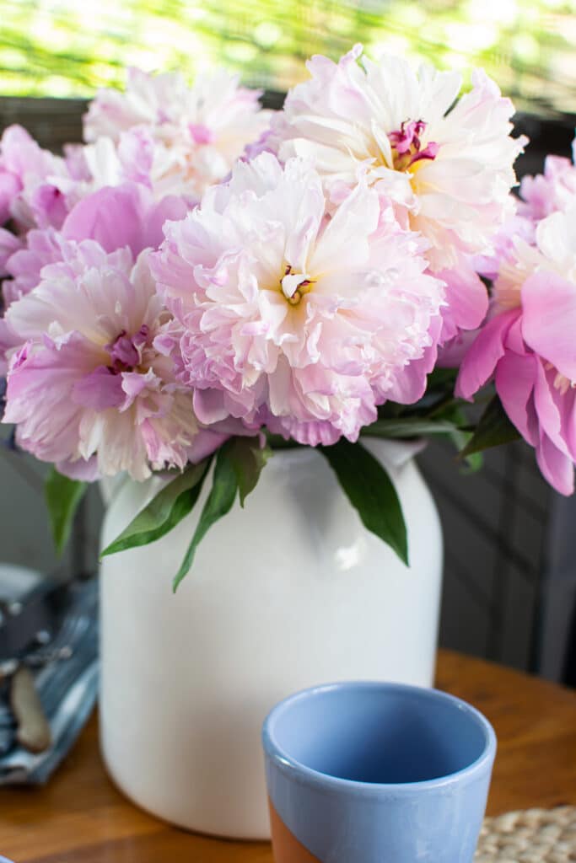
[request] I need to know which of the white ceramic vase and the pale pink peony bloom seen at (298, 302) is farther from the camera.
[reply] The white ceramic vase is deeper.
[request] I need to know which of point (153, 595) and point (147, 327) is farther from the camera.
[reply] Point (153, 595) is deeper.
[request] What distance separates the green leaf seen at (212, 506) from the camera?
[reply] Roughly 71.2 centimeters from the viewpoint.
[request] Estimate the true distance between the green leaf seen at (212, 506) and point (153, 595).
[reply] The distance is about 8.5 centimeters.
[request] Work out how far point (89, 355) is from the camera's viewpoint.
[reply] Depth: 65.3 centimeters.
[request] If I'm looking through this camera, how far away is point (519, 311)?
[reply] About 66.3 centimeters.
